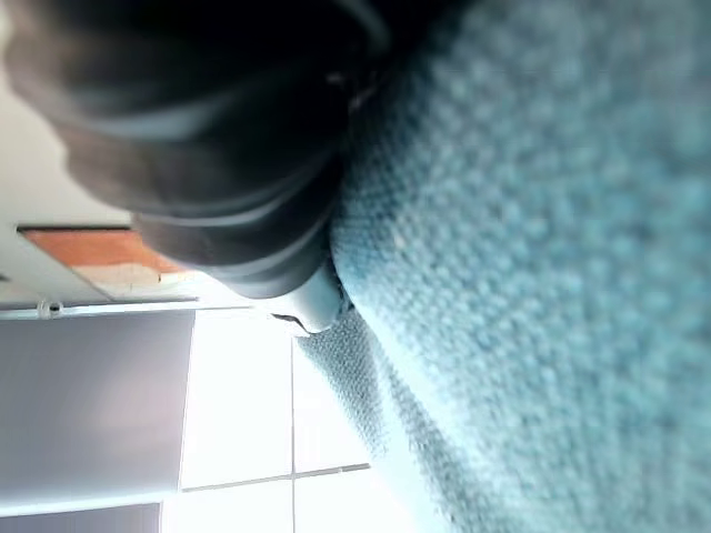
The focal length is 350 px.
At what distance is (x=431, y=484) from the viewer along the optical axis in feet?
0.297

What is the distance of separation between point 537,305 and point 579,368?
1.0cm

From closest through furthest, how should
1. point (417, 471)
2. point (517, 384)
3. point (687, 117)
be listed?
1. point (687, 117)
2. point (517, 384)
3. point (417, 471)

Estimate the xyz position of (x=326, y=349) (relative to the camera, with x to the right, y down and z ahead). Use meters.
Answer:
(-0.004, 0.022, 0.116)

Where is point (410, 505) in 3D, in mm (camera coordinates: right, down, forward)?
(20, 64, 100)

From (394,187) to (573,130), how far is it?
0.029 meters

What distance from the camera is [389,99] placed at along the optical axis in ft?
0.203

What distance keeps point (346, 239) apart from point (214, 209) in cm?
3.2

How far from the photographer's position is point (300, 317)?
0.347ft

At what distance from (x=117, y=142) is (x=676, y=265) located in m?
0.073

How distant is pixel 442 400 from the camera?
0.076m

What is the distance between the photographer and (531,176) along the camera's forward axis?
1.90 inches

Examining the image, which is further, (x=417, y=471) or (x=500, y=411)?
(x=417, y=471)

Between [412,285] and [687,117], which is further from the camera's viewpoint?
[412,285]

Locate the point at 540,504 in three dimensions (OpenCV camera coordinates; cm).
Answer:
(3.7, 4.1, 6.5)

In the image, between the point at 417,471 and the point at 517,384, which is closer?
the point at 517,384

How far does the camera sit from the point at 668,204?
0.038 m

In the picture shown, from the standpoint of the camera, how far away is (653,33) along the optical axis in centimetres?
3.5

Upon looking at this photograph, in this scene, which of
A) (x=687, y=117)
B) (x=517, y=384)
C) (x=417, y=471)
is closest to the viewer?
(x=687, y=117)

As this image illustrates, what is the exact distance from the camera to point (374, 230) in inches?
2.89

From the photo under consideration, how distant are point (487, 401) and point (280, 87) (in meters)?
0.065

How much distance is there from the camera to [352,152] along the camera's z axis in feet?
0.235
